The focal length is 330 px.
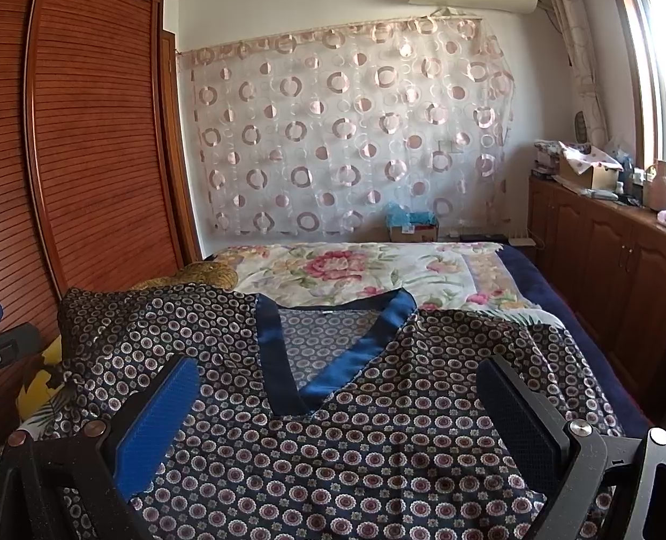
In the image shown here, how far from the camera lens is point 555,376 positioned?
0.779ft

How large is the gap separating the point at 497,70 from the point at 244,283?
186.2 cm

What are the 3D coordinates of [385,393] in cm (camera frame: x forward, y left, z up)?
(26.8, -4.5, -10.6)

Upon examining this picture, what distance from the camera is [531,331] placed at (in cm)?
30.8

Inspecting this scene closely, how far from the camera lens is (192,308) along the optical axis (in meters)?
0.359

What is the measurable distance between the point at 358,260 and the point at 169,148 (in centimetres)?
92.4

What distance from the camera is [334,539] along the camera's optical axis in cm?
14.9

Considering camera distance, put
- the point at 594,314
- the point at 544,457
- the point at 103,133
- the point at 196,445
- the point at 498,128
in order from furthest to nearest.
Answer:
1. the point at 498,128
2. the point at 594,314
3. the point at 103,133
4. the point at 196,445
5. the point at 544,457

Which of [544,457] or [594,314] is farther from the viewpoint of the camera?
[594,314]

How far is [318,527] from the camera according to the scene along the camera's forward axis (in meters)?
0.158

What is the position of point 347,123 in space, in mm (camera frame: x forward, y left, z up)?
(1858, -82, 878)

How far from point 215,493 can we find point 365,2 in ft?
7.370

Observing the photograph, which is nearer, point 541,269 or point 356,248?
point 356,248

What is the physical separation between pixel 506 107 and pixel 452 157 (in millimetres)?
495

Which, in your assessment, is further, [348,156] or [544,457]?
[348,156]

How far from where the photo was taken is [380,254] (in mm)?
1380

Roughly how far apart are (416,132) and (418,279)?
111.6 centimetres

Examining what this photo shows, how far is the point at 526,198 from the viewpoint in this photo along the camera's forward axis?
72.27 inches

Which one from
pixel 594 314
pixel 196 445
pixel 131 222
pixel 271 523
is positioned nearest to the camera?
pixel 271 523

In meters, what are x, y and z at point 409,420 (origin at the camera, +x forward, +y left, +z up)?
(0.234, -0.059, -0.117)

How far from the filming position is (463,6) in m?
1.415

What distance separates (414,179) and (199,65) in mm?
1629

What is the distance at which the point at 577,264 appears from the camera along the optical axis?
4.362ft
